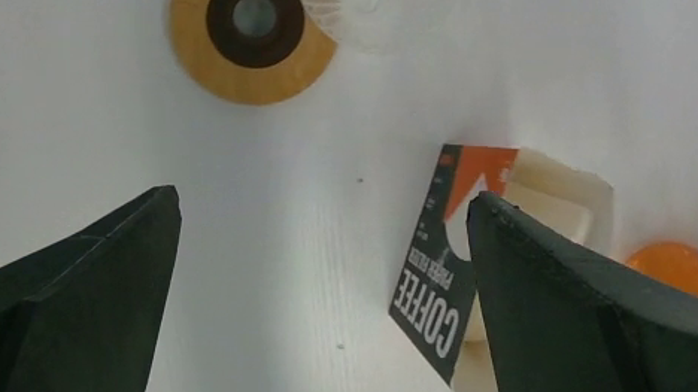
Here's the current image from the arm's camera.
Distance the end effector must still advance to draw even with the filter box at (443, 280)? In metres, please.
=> 0.076 m
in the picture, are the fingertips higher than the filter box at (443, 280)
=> yes
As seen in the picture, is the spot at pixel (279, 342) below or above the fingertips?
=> below
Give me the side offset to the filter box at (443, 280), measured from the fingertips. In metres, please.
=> right by 0.075 m
